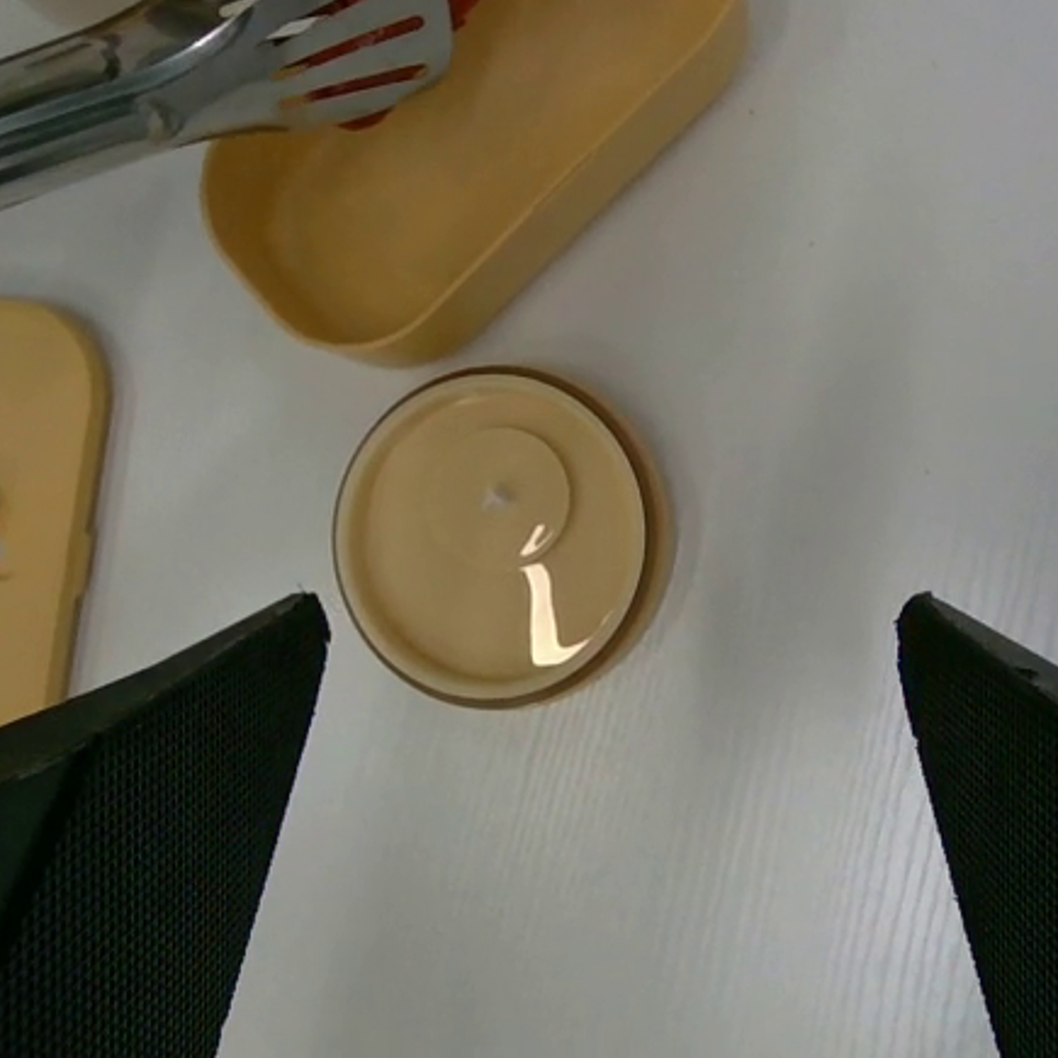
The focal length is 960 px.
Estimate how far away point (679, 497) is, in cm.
31.0
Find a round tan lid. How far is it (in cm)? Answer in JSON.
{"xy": [497, 529], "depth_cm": 30.8}
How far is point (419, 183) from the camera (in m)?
0.34
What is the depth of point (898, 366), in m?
0.30
